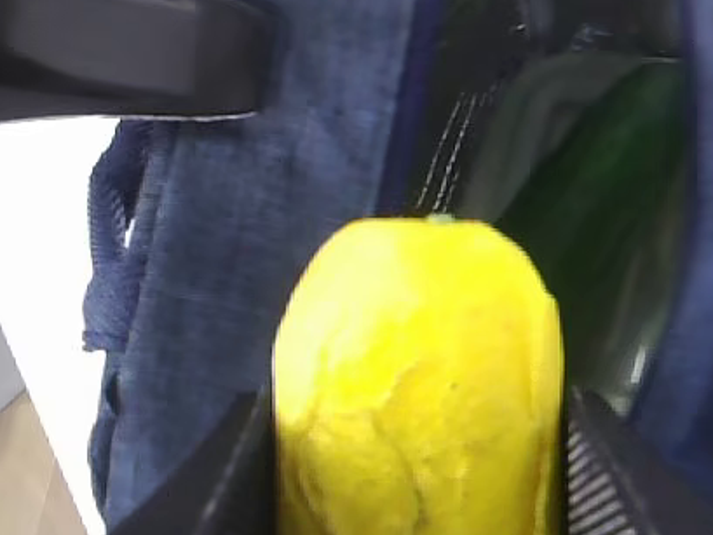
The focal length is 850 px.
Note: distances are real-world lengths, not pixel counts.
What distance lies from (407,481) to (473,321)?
2.0cm

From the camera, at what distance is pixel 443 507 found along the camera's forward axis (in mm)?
97

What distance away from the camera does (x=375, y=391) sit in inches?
3.82

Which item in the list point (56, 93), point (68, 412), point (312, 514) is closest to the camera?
point (312, 514)

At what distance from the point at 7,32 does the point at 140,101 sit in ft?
0.081

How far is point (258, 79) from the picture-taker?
0.176 m

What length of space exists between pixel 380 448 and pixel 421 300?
0.018 m

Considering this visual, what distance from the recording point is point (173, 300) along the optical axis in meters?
0.186

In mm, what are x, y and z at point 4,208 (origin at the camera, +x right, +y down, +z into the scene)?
(-208, -35, 529)

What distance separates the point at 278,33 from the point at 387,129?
0.030 metres

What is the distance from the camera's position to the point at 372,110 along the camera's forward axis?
0.178 meters

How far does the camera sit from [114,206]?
211 millimetres

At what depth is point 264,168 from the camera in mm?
183

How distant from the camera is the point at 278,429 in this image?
0.106 metres

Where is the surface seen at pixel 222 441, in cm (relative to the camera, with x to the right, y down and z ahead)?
(-1.6, 2.0, 10.2)

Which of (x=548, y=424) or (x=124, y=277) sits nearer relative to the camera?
(x=548, y=424)

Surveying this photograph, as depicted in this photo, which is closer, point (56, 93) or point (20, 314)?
point (56, 93)

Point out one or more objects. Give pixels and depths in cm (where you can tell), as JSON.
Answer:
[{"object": "dark green cucumber", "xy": [602, 197]}, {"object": "lemon", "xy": [419, 460], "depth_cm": 9.6}]
